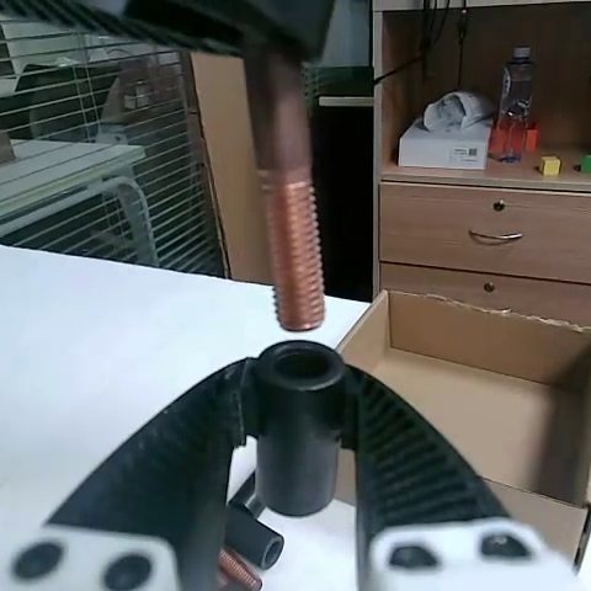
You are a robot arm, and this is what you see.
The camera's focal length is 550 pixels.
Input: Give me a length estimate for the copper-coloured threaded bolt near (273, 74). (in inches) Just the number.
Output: 2.3
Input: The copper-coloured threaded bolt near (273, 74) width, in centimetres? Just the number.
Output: 1.1
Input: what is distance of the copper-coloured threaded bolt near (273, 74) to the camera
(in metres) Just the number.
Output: 0.099
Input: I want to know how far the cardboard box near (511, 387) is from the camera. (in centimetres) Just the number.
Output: 38.7
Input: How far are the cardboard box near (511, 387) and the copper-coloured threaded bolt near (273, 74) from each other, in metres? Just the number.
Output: 0.338
